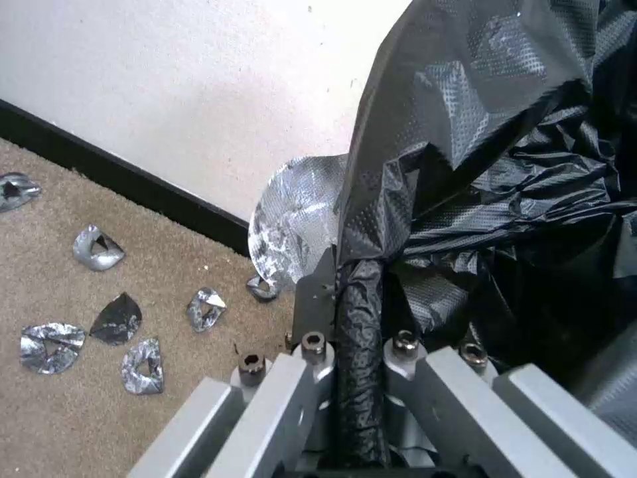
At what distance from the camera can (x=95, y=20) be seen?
41.4cm

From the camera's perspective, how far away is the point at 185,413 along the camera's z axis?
0.261ft

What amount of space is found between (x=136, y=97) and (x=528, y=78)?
50.0cm

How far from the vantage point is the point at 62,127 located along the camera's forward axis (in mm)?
500

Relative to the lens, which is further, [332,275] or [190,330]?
[190,330]

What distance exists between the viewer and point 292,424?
8.2 centimetres

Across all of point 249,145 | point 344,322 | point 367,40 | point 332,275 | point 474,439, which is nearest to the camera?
point 474,439

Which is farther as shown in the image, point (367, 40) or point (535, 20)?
point (367, 40)

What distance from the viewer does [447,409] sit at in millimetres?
81

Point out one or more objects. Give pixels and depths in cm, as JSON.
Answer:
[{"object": "bag", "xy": [358, 346], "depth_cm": 10.2}]

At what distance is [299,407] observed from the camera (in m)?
0.086

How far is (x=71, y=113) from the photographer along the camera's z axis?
48.7 centimetres

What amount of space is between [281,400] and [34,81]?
1.967 ft

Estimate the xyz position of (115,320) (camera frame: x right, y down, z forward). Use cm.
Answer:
(-27.9, 8.0, 43.6)

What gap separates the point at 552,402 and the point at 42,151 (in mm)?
675

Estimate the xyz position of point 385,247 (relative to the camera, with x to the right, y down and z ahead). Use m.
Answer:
(0.024, 0.001, 0.118)

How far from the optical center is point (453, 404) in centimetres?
7.9

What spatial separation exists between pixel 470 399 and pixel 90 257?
53.5 centimetres
